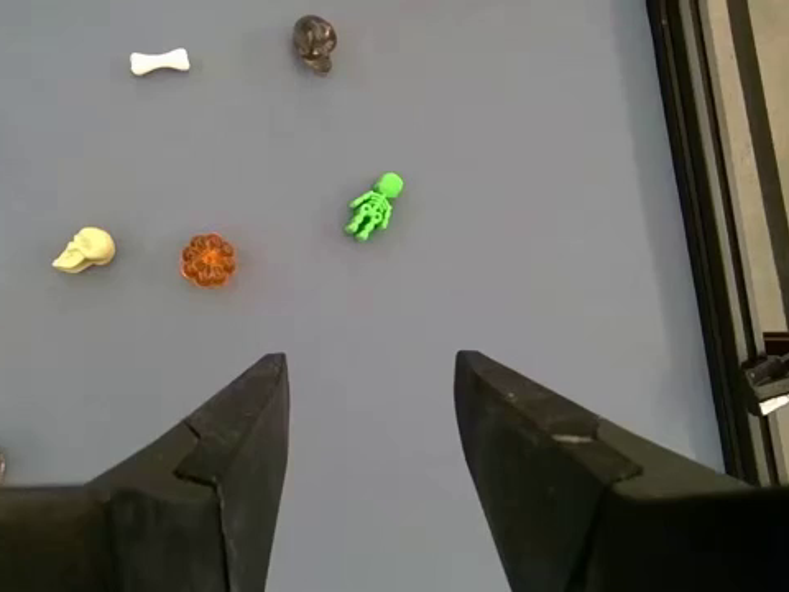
jaw tip to the green skeleton distance (cm): 15.1
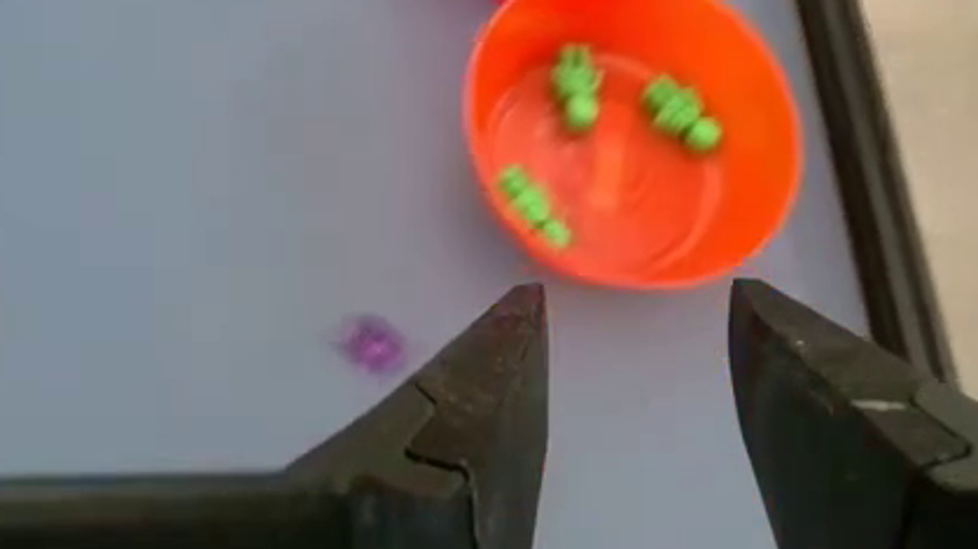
jaw tip to the purple trinket at x=372, y=342 distance (cm): 15.9
